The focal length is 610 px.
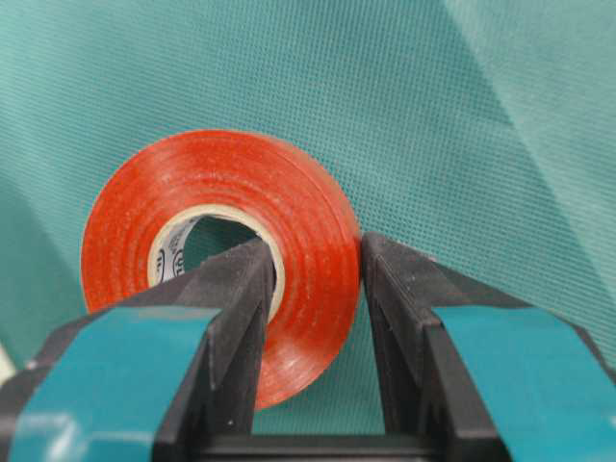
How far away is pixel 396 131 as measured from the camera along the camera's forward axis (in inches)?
6.64

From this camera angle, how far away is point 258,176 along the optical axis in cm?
14.9

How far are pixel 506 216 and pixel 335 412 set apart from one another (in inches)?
2.98

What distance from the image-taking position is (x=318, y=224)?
14.9cm

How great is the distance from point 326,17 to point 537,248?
0.085 metres

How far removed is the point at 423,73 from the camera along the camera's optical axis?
0.165 m

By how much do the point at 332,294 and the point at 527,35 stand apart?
0.274 feet

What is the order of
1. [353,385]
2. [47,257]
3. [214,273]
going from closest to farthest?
1. [214,273]
2. [353,385]
3. [47,257]

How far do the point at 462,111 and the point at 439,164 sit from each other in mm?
15

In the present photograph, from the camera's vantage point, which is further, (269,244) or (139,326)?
(269,244)

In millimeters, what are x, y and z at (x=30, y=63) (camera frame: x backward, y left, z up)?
(-195, 86, 52)

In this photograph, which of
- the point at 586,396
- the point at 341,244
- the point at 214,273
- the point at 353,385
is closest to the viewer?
the point at 586,396

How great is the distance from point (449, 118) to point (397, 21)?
30mm

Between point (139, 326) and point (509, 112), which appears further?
point (509, 112)

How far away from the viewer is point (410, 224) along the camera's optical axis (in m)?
0.170

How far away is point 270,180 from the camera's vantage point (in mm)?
149

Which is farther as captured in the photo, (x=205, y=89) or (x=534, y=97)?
(x=205, y=89)

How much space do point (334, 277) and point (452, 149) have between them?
0.162 ft

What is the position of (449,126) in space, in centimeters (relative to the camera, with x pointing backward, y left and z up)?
(-16.5, -4.1, 2.7)

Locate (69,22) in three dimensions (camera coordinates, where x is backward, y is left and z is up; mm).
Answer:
(-190, 71, 63)

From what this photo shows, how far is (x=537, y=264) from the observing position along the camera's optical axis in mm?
163

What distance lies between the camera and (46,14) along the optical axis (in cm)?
19.1

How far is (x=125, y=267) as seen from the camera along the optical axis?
0.515ft
